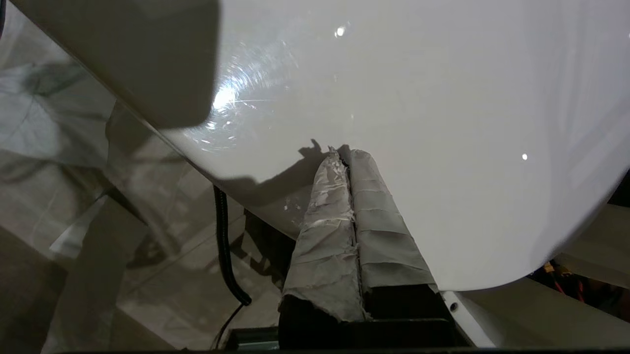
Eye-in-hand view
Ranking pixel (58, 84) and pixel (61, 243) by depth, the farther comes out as pixel (61, 243).
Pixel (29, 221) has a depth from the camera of 20.7 inches.
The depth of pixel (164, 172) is 23.7 inches.
